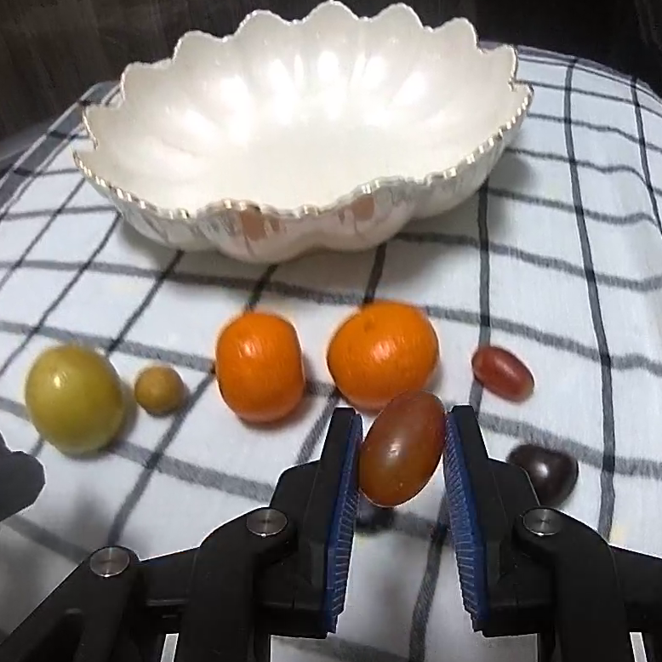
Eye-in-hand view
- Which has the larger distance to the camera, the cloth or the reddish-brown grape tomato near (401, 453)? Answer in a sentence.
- Between the reddish-brown grape tomato near (401, 453) and the cloth, the one that lies farther from the camera is the cloth.
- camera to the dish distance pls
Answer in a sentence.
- The range from the camera to the dish is 36.7 cm.
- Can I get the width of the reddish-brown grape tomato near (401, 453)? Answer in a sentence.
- Side to side, the width of the reddish-brown grape tomato near (401, 453) is about 1.7 cm.
